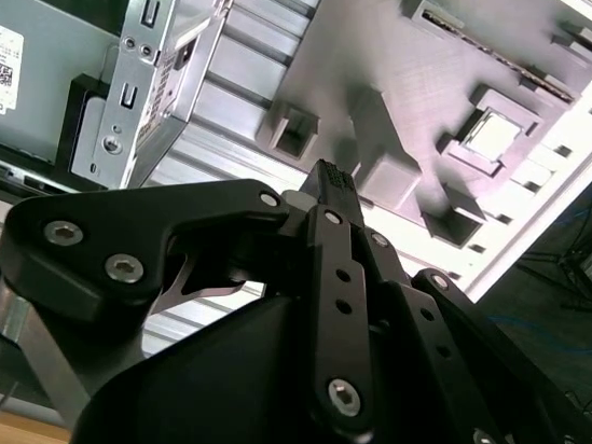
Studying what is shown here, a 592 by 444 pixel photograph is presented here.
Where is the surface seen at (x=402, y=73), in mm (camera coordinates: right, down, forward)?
(85, -118, 337)

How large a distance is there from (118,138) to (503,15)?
28.5cm

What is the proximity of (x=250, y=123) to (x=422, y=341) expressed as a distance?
0.31 m

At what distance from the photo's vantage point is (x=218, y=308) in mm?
491

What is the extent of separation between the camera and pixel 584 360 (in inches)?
68.10

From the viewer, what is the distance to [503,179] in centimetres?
37.9

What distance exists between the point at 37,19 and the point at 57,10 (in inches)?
0.43

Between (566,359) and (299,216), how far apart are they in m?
2.02

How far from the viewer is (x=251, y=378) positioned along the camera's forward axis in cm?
6.9

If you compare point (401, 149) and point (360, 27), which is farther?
point (360, 27)

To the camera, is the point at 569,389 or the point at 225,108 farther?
the point at 569,389

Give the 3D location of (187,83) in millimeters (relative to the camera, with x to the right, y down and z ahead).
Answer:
(-88, -112, 344)

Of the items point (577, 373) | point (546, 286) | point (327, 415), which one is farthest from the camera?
point (577, 373)

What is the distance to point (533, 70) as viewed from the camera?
0.33m

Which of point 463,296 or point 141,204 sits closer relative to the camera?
point 141,204

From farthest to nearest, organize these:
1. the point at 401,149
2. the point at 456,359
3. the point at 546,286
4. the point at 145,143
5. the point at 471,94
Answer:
the point at 546,286, the point at 471,94, the point at 145,143, the point at 401,149, the point at 456,359

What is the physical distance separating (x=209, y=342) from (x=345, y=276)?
0.04m

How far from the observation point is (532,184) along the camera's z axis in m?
0.39

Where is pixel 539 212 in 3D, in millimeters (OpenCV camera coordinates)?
(235, -9, 408)

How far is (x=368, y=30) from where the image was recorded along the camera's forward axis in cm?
32.1

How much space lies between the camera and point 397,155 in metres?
0.23

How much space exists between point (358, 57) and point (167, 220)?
0.28 m

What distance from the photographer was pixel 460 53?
0.33 m
